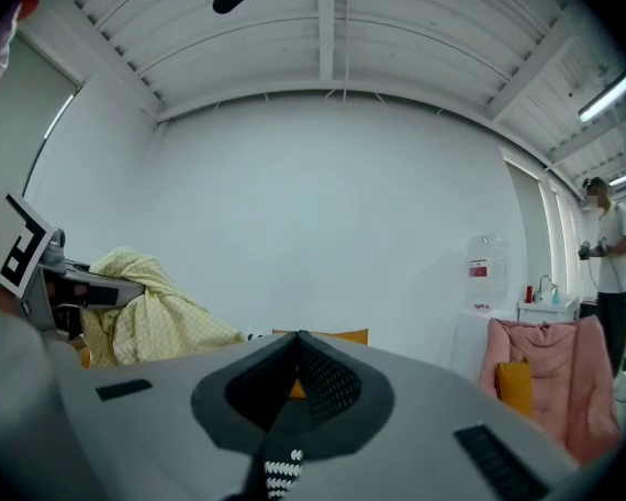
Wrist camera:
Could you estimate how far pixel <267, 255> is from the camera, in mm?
1002 mm.
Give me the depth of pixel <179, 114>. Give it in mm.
Approximately 1204 mm.
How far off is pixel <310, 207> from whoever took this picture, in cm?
Estimated at 103.9 cm.
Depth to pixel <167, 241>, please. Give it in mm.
Around 1029 mm.
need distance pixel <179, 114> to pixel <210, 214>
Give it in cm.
It comes to 149.9 cm.
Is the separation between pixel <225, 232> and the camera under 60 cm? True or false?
false
